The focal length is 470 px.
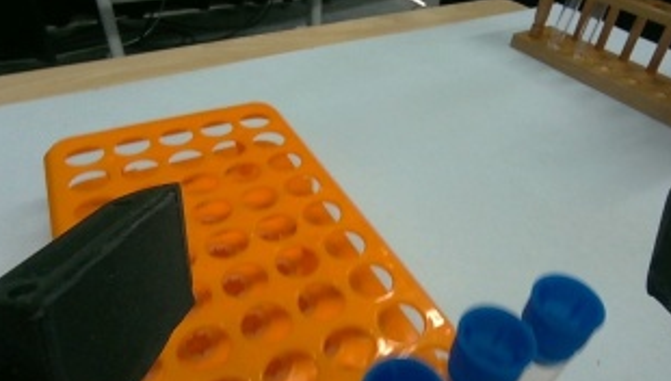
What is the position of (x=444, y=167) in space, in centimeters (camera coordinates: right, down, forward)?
(7.9, -1.6, 33.4)

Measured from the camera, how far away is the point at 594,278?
25.9 cm

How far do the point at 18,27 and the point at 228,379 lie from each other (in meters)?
1.682

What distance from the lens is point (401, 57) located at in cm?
47.6

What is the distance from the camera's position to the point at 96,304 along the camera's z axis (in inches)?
2.59

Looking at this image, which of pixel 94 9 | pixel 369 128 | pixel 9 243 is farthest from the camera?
pixel 94 9

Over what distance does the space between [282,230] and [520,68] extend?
0.366 m

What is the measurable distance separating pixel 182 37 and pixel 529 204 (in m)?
1.928

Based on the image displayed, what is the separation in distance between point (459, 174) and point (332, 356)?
19.6 cm

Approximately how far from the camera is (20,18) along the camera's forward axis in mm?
1438

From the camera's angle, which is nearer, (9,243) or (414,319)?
(414,319)

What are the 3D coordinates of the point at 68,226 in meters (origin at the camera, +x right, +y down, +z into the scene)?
(-0.113, 0.015, 0.210)

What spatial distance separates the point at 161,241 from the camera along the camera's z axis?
3.18 inches

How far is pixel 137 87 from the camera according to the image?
402 mm

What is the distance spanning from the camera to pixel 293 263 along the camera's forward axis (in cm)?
20.3

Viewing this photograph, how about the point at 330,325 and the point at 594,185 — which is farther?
the point at 594,185

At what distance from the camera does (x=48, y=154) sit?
0.812 ft

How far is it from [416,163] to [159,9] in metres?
2.065

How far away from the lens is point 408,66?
46.2 centimetres

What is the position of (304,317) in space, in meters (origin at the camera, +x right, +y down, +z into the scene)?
(-0.011, 0.047, 0.177)

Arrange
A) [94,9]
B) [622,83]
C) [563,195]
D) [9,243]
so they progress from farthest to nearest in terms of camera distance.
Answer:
[94,9] > [622,83] > [563,195] > [9,243]

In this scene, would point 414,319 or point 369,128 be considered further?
point 369,128

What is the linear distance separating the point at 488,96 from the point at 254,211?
0.927 feet
